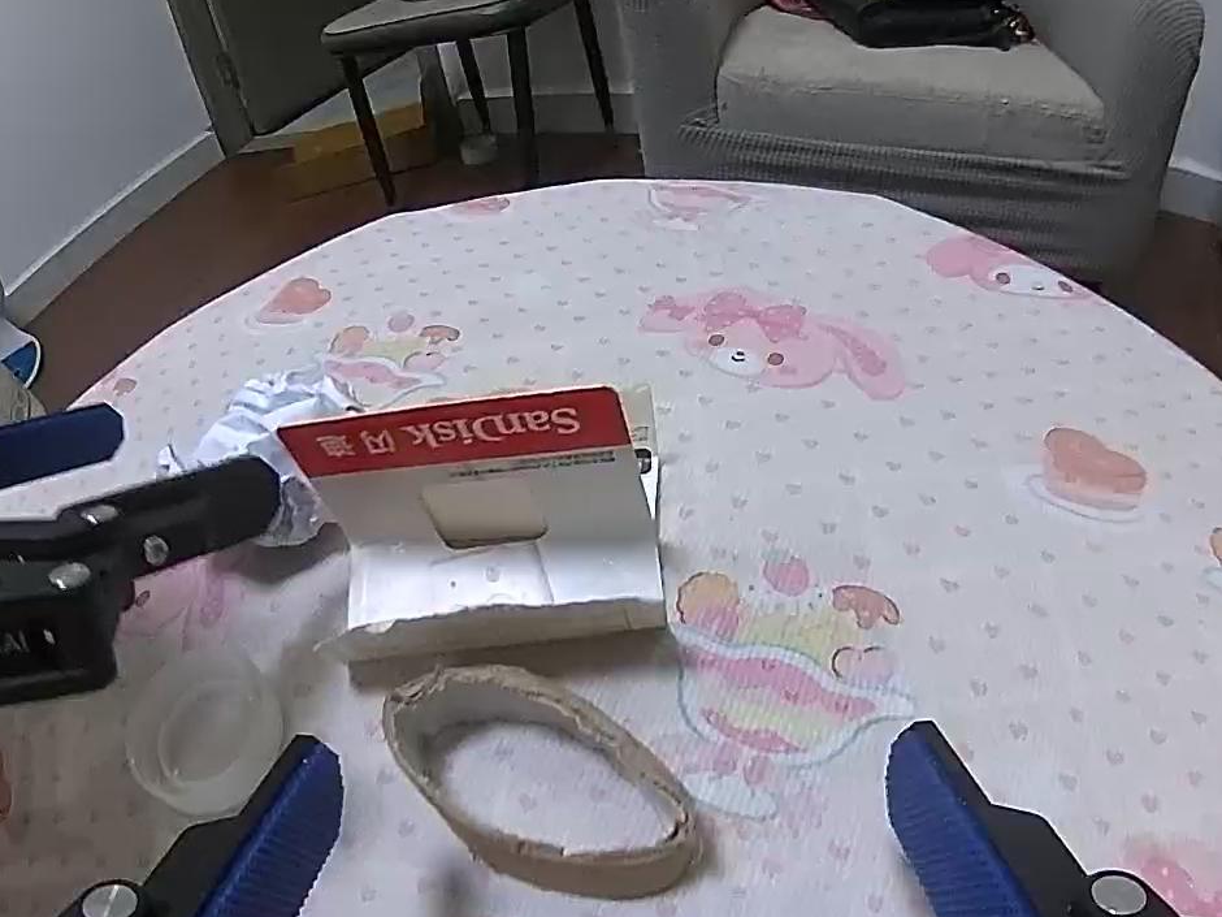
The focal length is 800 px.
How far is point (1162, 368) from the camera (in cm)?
20.6
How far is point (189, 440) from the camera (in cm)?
24.5
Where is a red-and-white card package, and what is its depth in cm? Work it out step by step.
Position in the image: (486, 517)
Edge pixels: (465, 401), (493, 645)
Size in the image = √((493 - 465)² + (645 - 401)²) = 246 px
Actual size ≈ 5.2 cm
Distance from the camera = focal length · actual size / size in the image = 800 · 5.2 / 246 = 16.9 cm
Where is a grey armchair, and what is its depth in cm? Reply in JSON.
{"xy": [1043, 147], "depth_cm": 76.3}
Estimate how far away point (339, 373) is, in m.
0.254
